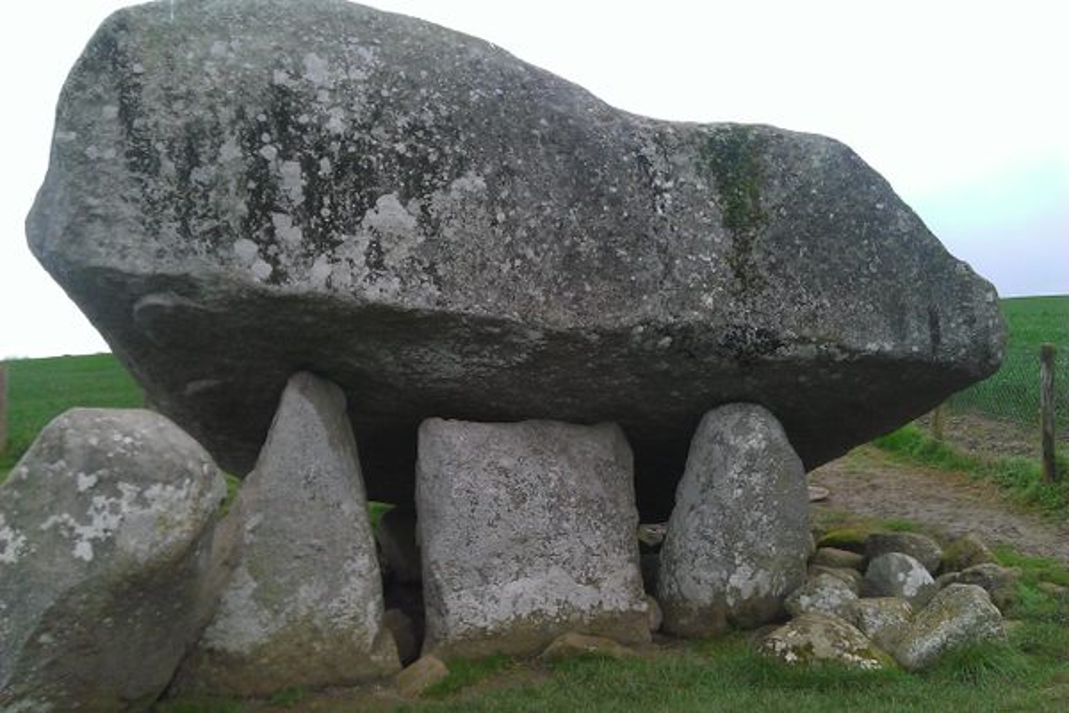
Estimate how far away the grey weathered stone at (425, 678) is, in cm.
690.6
